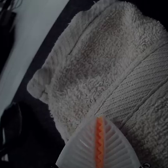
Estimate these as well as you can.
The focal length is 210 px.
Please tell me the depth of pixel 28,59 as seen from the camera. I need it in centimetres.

48.4 centimeters

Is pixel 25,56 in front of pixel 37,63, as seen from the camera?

no

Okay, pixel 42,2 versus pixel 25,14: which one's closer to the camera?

pixel 42,2

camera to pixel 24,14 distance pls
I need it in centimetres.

71.0 centimeters

